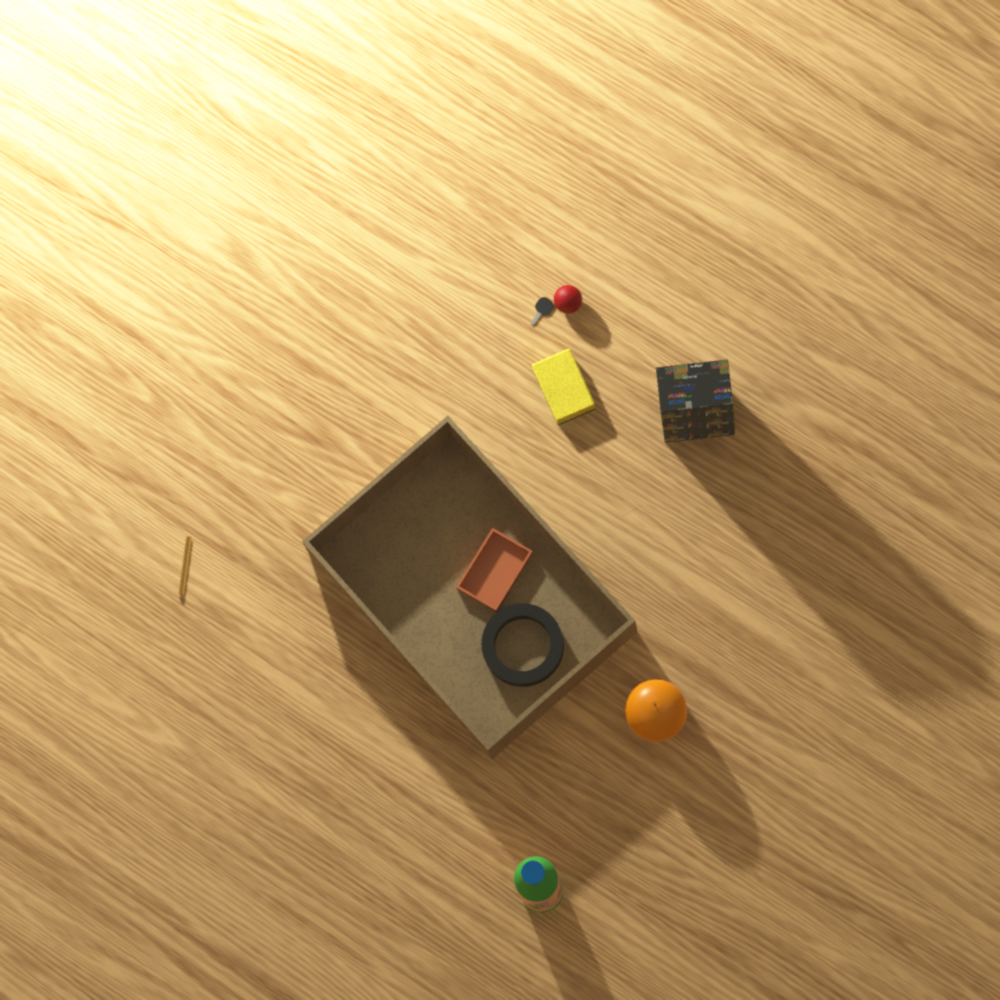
Relative to the camera, the sponge located at <563, 387> sits at a depth of 5.2 meters.
The range from the camera to point <268, 117> is 5.4 meters.
In the real scene, the sponge located at <563, 387> and the tray located at <494, 570> are separated by 0.3 meters, point to point.
The distance between the camera and point <894, 370> comes out to 5.2 meters.
Relative to the camera, the tray located at <494, 570> sits at a depth of 5.2 meters.
